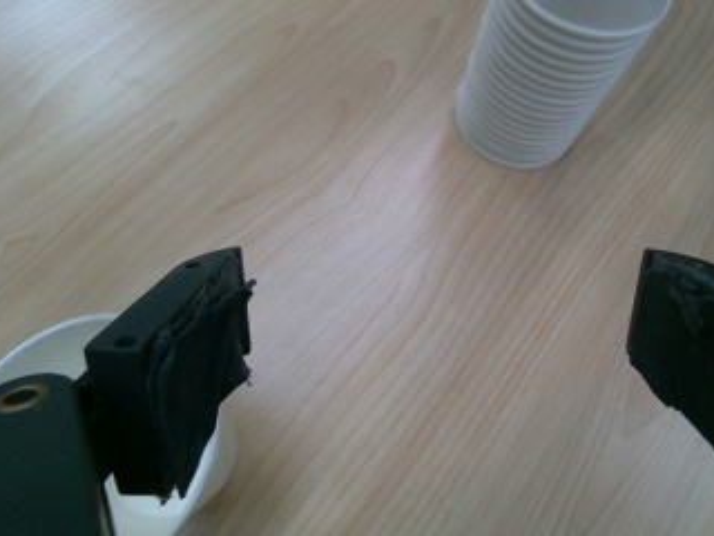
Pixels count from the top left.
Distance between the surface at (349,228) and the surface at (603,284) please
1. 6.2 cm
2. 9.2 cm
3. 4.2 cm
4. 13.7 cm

4.

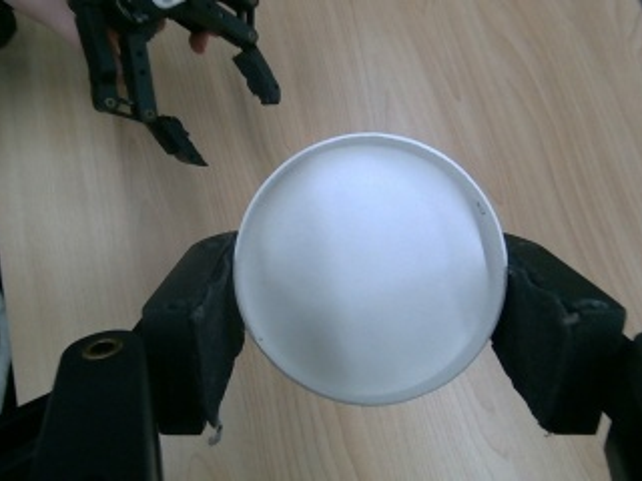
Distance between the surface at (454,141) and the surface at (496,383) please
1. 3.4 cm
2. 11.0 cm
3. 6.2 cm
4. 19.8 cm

4.

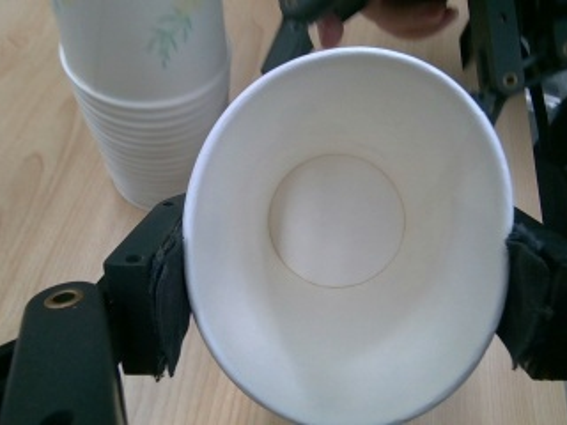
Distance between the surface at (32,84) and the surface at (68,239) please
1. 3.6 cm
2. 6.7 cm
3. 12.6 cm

3.

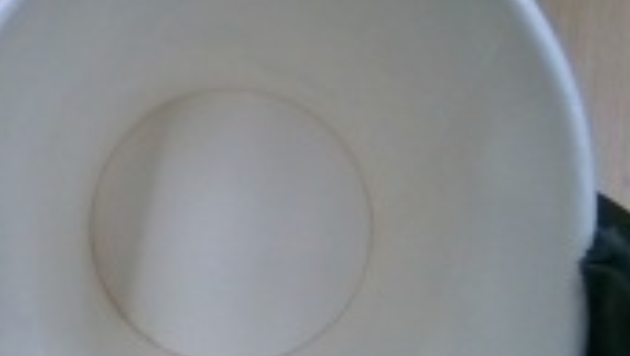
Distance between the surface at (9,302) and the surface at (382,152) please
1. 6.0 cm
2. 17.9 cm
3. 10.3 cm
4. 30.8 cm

1.

